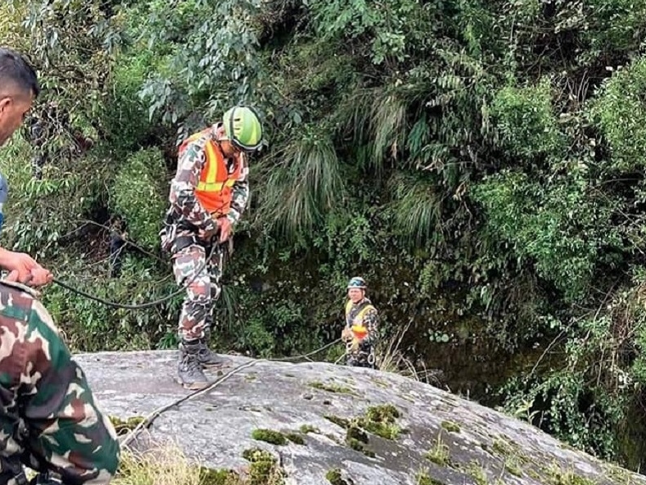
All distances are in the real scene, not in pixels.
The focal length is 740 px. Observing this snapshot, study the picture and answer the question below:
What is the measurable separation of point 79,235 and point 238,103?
3.77m

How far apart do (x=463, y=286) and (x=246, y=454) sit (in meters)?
4.90

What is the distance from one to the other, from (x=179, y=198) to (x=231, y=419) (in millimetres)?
1308

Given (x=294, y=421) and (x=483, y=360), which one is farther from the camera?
(x=483, y=360)

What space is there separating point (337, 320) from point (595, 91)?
355cm

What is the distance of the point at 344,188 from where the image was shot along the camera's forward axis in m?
8.26

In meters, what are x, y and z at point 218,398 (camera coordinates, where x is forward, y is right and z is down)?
(3.99, -0.57, 0.84)

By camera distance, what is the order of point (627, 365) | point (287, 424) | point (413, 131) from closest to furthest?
point (287, 424) → point (627, 365) → point (413, 131)

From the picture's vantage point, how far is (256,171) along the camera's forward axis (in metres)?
8.49

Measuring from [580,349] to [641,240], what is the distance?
1.13 metres

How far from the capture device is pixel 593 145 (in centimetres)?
691

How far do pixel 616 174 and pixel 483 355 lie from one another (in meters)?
2.19

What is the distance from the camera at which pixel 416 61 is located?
788 centimetres

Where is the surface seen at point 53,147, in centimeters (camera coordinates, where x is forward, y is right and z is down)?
(914, -333, -118)

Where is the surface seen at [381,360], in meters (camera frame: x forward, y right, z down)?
(7.33, 0.59, 1.17)

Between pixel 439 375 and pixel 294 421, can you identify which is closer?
pixel 294 421

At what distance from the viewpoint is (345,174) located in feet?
27.5

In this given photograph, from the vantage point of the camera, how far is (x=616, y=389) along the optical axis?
6.46m

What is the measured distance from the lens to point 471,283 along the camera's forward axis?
7.72 meters

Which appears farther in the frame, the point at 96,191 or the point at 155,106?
the point at 96,191

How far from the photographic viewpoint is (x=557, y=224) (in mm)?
6726

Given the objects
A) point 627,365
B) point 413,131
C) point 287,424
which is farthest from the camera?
point 413,131

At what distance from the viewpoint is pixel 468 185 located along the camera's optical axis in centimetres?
751
